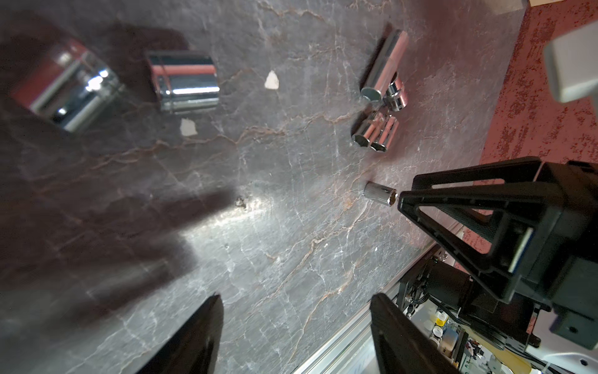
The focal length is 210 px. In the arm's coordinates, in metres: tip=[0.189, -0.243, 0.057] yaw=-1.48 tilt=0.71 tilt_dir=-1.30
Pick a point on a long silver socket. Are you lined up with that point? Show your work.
Long silver socket: pixel (391, 53)
Where the gripper would land, going straight down: (246, 252)
Offset right in the picture ≈ 0.119 m
Offset up in the picture ≈ 0.112 m
Picture right, in the arm's axes = (cos(yaw), sin(yaw)) = (cos(-1.48), sin(-1.48)) = (0.091, -0.996)
Picture up, in the arm's axes = (-sin(yaw), cos(yaw)) = (0.996, 0.091)
Move = offset right × picture right + offset up × picture up = 0.119 × (0.091, -0.996) + 0.112 × (0.996, 0.091) = (0.122, -0.108) m
Goal = tip + move = (0.189, -0.243) + (0.122, -0.108) = (0.311, -0.351) m
Distance to move = √(0.122² + (-0.108)²) = 0.163 m
Lined up (within 0.02 m)? 0.163 ≥ 0.02, so no
